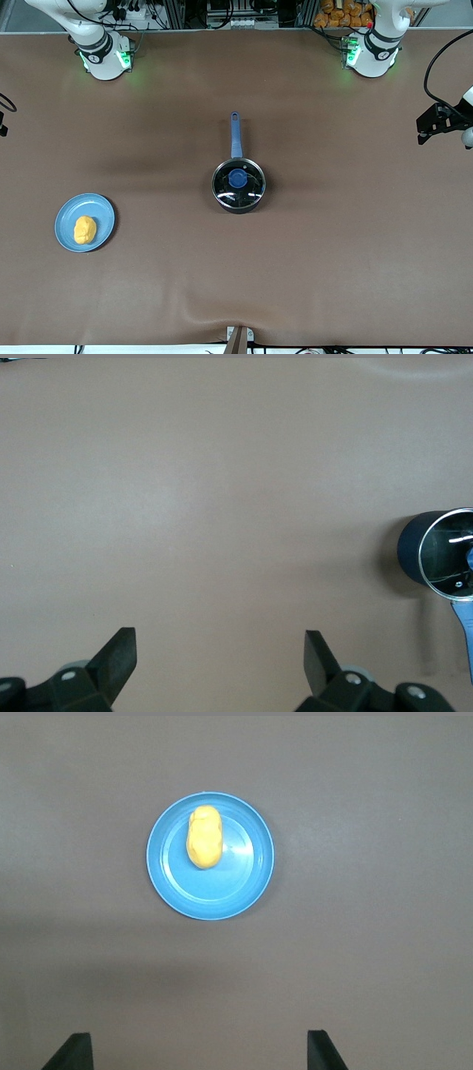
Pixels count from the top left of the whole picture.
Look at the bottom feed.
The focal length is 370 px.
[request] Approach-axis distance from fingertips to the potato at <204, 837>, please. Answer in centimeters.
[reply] 38.2
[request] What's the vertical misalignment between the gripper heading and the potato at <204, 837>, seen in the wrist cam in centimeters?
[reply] up 11.4
